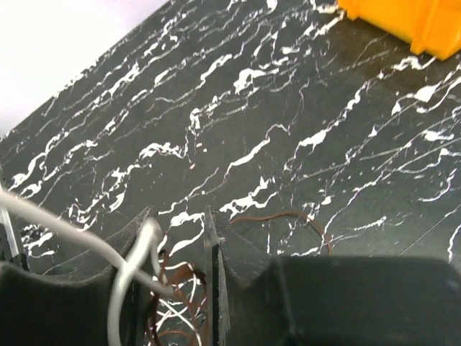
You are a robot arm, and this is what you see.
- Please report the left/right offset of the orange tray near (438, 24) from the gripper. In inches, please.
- 9.1 in to the right
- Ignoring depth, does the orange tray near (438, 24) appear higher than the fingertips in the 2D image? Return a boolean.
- True
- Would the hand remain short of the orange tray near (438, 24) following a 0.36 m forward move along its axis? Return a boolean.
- False
